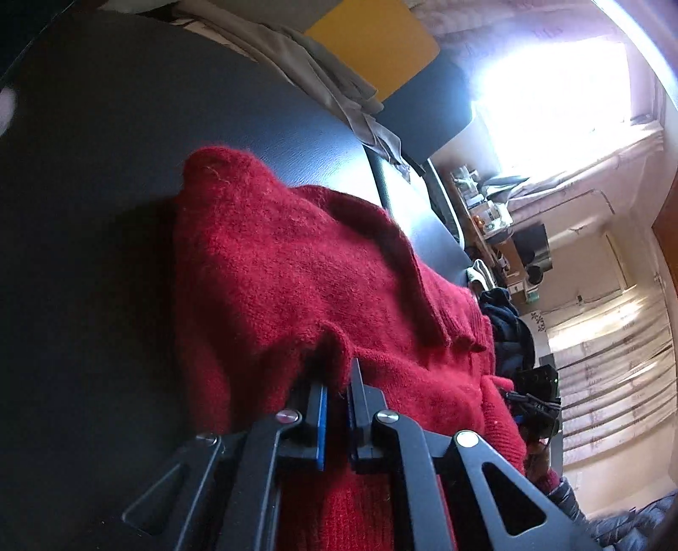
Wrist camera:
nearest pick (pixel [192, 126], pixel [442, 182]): Pixel [192, 126]
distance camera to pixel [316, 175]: 23 centimeters
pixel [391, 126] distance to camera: 81 centimeters
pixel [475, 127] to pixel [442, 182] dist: 42 centimeters
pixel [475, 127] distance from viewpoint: 106 centimeters
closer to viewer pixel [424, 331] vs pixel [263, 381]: Pixel [263, 381]
